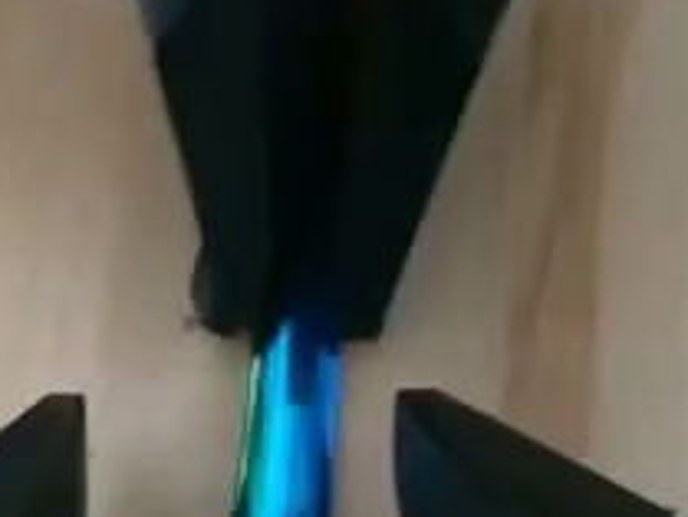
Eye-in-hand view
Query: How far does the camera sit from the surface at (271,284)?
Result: Approx. 4.9 in
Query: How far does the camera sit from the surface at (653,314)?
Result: Approx. 5.1 in
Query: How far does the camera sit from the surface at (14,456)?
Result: Approx. 3.3 in
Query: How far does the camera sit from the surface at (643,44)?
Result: Approx. 5.6 in
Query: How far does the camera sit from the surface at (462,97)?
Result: Approx. 4.4 in
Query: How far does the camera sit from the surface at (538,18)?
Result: Approx. 5.6 in
